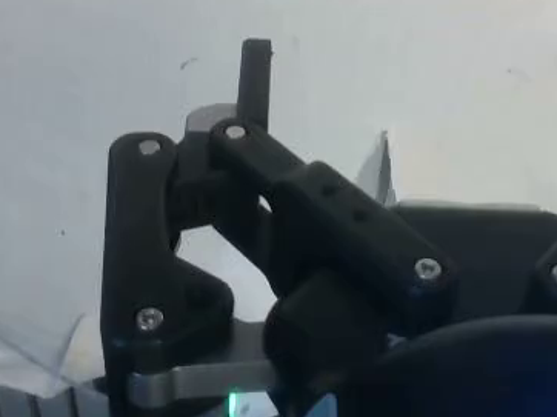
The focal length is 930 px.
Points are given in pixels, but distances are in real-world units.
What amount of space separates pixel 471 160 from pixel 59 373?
1.583ft

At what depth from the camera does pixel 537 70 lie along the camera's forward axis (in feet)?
2.156

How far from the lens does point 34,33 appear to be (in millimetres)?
653

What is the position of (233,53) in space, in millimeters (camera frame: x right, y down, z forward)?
(-32, -109, 658)

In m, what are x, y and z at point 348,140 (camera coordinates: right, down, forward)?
(0.054, -0.052, 0.714)

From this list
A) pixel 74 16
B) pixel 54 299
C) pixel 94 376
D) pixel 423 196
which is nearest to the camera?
pixel 74 16

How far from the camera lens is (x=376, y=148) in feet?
2.359

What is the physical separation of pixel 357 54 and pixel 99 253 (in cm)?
31.3

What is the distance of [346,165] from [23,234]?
0.287m

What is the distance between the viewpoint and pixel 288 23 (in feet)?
2.091

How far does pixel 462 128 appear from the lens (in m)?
0.700

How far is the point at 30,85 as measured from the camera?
0.688m

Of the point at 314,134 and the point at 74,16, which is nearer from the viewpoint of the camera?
the point at 74,16

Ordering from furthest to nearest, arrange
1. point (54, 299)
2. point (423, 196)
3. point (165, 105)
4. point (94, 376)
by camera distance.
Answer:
point (94, 376) > point (54, 299) > point (423, 196) > point (165, 105)

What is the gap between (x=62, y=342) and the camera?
0.926m

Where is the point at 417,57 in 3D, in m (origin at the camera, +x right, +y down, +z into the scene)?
(0.098, -0.106, 0.654)

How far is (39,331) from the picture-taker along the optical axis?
914 millimetres

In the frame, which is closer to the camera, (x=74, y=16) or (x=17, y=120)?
(x=74, y=16)

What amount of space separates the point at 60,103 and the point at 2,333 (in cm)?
31.3

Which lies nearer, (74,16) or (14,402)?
(74,16)

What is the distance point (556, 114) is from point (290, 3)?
21.8 cm

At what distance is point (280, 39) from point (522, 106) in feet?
0.612

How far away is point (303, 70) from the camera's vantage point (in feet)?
2.187
